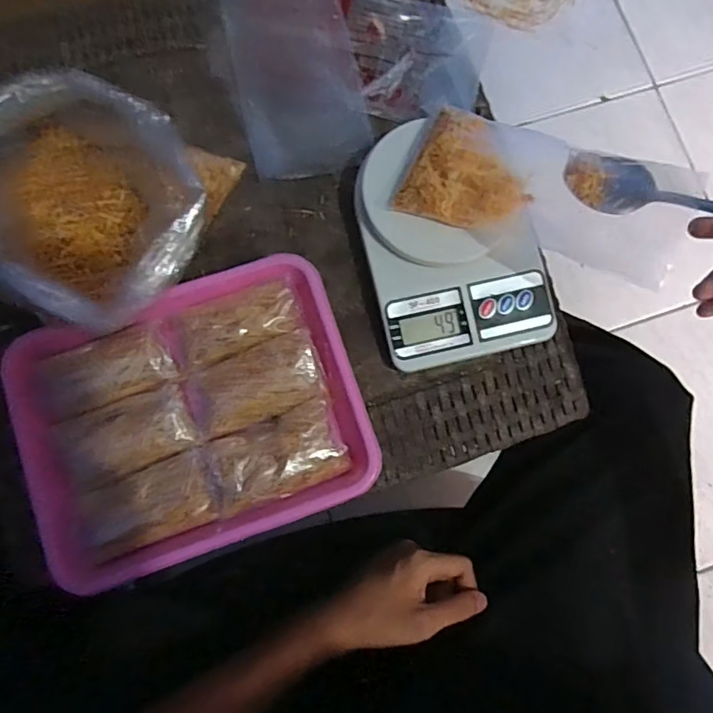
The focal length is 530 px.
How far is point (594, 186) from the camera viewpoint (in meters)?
0.350

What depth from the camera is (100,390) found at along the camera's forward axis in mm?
362

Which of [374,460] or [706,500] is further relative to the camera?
[706,500]

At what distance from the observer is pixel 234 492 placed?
34.8 cm

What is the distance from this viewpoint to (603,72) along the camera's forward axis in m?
0.967

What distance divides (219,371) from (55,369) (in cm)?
10.7

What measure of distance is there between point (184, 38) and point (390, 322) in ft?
0.955

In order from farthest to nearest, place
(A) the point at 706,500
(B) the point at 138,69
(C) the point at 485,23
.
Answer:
(C) the point at 485,23
(A) the point at 706,500
(B) the point at 138,69

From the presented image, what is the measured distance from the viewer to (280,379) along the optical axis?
363mm

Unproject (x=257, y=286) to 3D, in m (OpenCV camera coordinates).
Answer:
(-0.070, -0.049, 0.375)

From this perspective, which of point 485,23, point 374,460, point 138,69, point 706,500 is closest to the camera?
point 374,460

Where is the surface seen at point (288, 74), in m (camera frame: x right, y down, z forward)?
(-0.056, -0.229, 0.436)

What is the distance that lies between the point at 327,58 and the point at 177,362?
0.275 m

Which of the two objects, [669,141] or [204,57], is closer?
[204,57]

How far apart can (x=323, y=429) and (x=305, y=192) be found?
19.4 centimetres

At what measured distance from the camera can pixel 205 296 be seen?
14.63 inches

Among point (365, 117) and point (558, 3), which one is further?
point (558, 3)

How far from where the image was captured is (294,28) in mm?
438

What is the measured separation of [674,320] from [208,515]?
2.645ft

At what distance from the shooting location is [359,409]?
1.182 ft

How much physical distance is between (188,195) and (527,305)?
0.253m

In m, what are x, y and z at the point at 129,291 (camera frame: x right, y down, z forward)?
(-0.148, -0.042, 0.348)

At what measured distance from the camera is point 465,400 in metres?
0.396
